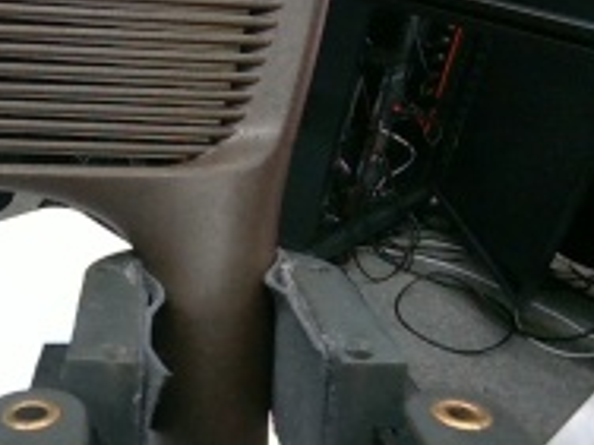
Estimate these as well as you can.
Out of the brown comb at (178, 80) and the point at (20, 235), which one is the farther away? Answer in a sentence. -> As for the brown comb at (178, 80) and the point at (20, 235), the farther away is the point at (20, 235).
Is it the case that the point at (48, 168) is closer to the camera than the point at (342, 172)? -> yes
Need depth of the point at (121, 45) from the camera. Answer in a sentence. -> The depth of the point at (121, 45) is 9.4 centimetres.
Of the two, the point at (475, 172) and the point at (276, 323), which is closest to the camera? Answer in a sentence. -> Weighing the point at (475, 172) against the point at (276, 323) for camera distance, the nearer is the point at (276, 323).
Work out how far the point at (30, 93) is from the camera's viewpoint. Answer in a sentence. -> From the lens, the point at (30, 93) is about 9.2 centimetres away.
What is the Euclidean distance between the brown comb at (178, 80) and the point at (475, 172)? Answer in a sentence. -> In the real scene, the brown comb at (178, 80) and the point at (475, 172) are separated by 178.3 centimetres, point to point.
